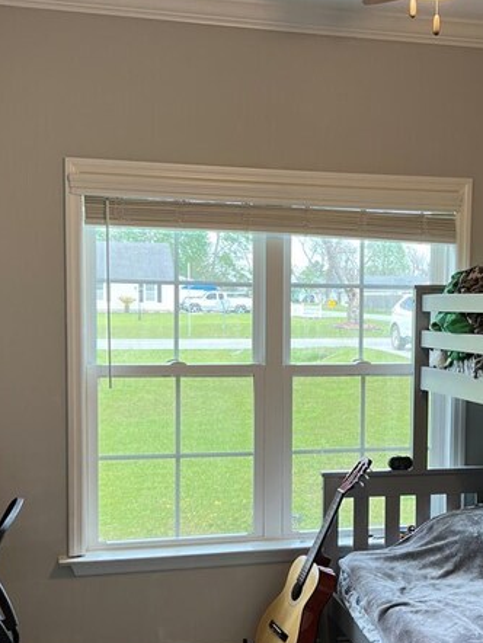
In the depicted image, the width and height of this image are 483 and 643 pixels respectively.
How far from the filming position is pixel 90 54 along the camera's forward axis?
332 cm

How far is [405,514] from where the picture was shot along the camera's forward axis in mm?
3699

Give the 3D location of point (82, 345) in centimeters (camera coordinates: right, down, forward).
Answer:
(-59, 9, 332)

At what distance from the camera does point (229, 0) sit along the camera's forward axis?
3334mm

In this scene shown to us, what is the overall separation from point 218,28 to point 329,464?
1.78 meters

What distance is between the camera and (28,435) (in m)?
3.28

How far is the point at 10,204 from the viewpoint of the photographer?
129 inches

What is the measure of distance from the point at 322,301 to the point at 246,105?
0.83 meters

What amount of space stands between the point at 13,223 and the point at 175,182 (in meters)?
0.61

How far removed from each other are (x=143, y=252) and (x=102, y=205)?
24 centimetres

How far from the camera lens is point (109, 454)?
3428 millimetres

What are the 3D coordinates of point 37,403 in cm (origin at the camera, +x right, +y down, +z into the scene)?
(-75, 31, 329)

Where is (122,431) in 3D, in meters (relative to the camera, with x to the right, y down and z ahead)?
(-0.46, 0.43, 3.44)

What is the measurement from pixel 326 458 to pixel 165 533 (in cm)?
72

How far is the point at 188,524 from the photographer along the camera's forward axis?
3.48m

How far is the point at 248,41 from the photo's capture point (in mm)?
3423

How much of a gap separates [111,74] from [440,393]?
5.66 ft

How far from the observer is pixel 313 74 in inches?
137
